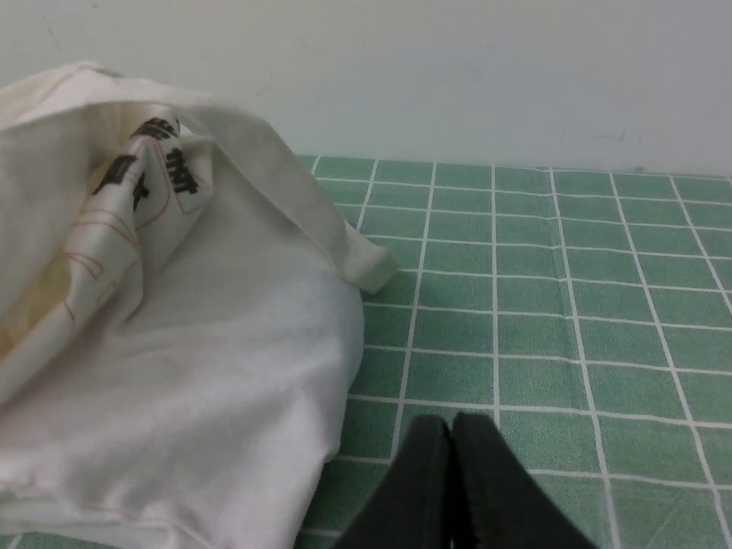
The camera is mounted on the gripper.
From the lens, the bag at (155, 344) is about 281 millimetres away.
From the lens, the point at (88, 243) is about 257 millimetres away.
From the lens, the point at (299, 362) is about 278 millimetres away.
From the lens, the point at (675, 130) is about 524 millimetres away.
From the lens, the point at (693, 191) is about 522 millimetres away.
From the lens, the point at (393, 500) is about 86 millimetres away.
